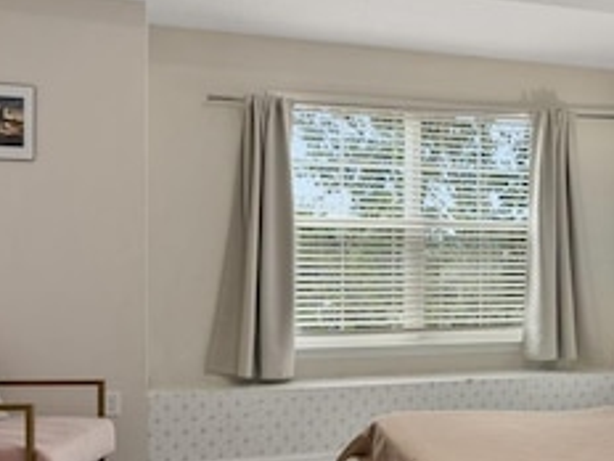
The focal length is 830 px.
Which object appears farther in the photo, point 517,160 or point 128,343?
point 517,160

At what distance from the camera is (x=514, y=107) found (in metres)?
5.22

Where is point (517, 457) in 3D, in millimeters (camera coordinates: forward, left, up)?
(2569, -681, -735)

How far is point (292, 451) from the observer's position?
457cm

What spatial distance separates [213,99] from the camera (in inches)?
192

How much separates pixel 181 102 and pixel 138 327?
1.30 metres

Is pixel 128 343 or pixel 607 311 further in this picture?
pixel 607 311

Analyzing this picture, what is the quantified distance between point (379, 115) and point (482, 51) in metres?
0.74

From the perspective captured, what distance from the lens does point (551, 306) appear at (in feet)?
16.4

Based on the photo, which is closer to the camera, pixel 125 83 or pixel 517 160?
pixel 125 83

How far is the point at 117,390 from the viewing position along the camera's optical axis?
436cm

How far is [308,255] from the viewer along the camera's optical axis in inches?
197

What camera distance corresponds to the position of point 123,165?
444 centimetres

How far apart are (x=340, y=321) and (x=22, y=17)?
7.46ft

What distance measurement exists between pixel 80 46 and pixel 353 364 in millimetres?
2256

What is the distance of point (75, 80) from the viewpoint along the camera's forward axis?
4.42 m

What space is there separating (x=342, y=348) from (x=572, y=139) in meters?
1.99

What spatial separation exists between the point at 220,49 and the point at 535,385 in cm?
267

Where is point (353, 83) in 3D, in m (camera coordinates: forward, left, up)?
(5.08, -0.30, 0.86)

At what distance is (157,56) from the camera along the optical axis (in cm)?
487

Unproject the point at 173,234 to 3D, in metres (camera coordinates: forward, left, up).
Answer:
(4.82, 0.71, -0.04)
